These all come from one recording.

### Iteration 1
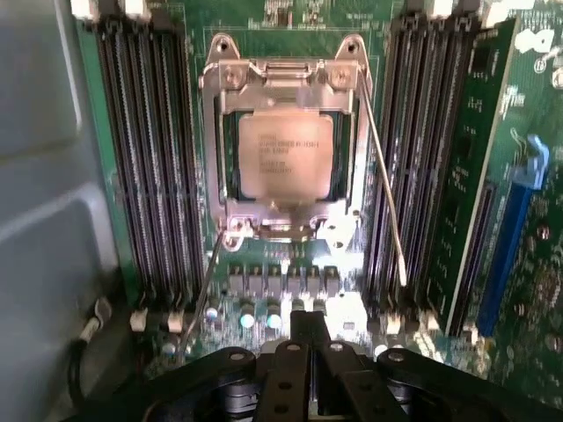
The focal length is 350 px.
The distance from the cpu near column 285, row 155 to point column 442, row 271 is 9.4 centimetres.
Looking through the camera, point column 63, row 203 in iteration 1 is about 14.7 centimetres away.
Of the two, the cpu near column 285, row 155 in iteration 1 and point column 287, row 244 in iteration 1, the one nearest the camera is the cpu near column 285, row 155 in iteration 1.

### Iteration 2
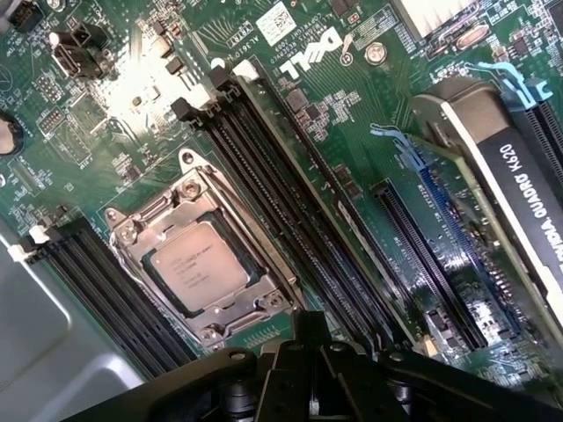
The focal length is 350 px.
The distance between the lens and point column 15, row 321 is 18.0 centimetres.
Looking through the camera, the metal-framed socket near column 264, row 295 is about 17.4 centimetres away.
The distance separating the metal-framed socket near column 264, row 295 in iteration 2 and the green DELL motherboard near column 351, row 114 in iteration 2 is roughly 9.6 centimetres.
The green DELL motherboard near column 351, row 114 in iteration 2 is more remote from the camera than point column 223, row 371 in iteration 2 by 5.2 centimetres.
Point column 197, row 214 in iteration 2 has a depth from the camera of 16.4 centimetres.
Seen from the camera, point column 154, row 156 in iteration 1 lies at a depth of 16.8 centimetres.
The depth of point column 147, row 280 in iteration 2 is 19.0 centimetres.
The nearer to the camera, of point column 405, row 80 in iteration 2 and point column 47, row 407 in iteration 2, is point column 405, row 80 in iteration 2.
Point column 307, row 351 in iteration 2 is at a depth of 10.7 centimetres.
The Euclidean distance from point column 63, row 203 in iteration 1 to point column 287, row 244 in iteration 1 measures 10.5 centimetres.
